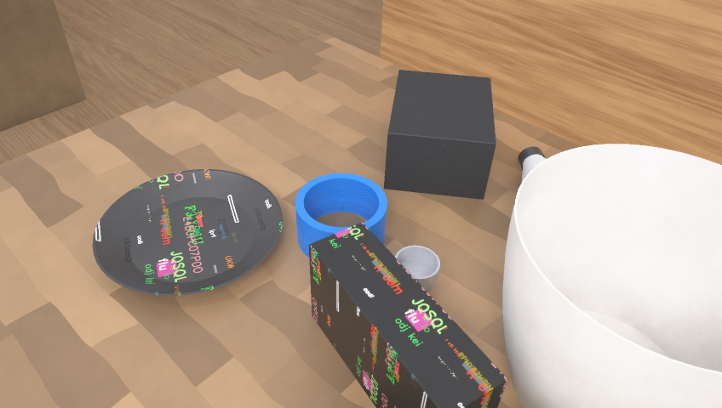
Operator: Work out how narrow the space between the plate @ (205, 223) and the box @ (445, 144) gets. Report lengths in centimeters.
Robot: 12.6cm
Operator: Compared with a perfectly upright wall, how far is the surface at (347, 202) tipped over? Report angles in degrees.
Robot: 0°
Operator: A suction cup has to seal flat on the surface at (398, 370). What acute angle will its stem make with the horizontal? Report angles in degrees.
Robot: 0°
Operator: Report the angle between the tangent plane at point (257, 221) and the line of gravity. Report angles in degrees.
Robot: 62°
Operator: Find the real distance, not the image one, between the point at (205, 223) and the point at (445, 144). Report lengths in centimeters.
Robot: 27.1cm
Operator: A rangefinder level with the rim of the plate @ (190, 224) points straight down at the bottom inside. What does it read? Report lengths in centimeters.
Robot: 1.7cm
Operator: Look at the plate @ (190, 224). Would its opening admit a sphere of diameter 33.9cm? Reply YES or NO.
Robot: NO
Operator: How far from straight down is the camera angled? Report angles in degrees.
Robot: 49°
